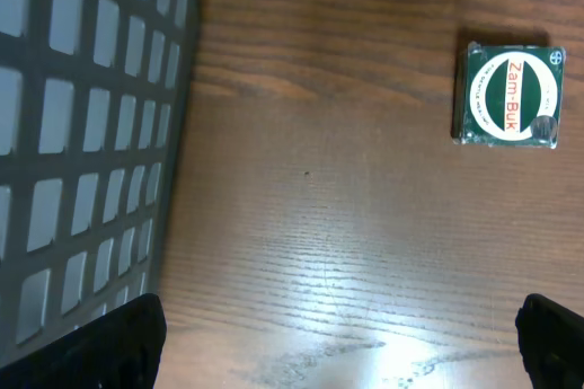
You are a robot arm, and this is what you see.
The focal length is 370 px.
What's the range from the camera to the small green tin at column 507, row 96? A rough figure will do. Tell me briefly. Estimated at 9 inches.
how to center the jaws on the small green tin at column 507, row 96? left or right, up or down, how much
A rough figure will do. Tell me briefly. Correction is 4 inches to the right and 1 inch up.
